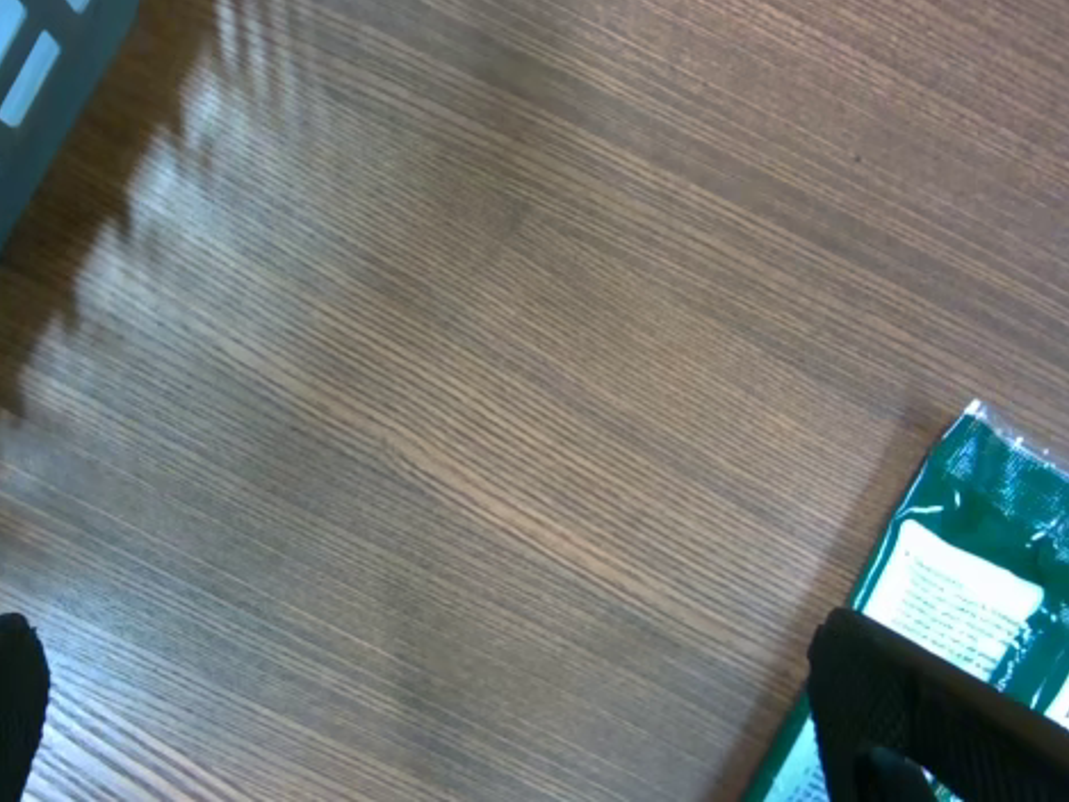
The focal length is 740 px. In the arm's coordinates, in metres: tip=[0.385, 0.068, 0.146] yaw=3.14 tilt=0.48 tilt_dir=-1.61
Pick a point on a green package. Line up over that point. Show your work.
Green package: pixel (1010, 577)
Spot straight below the gripper: (421, 501)
Error right in the image ≈ 0.203 m
Error up in the image ≈ -0.025 m
Image right, in the arm's axes = (cos(yaw), sin(yaw)) = (cos(3.14), sin(3.14)) = (-1.000, 0.002)
Image up, in the arm's axes = (-sin(yaw), cos(yaw)) = (-0.002, -1.000)
Move = error right × image right + error up × image up = 0.203 × (-1.000, 0.002) + (-0.025) × (-0.002, -1.000) = (-0.203, 0.025) m
Target = tip + move = (0.385, 0.068) + (-0.203, 0.025) = (0.182, 0.093) m
Length of the move = √((-0.203)² + 0.025²) = 0.205 m
Lined up before the move (within 0.02 m)? 0.205 ≥ 0.02, so no
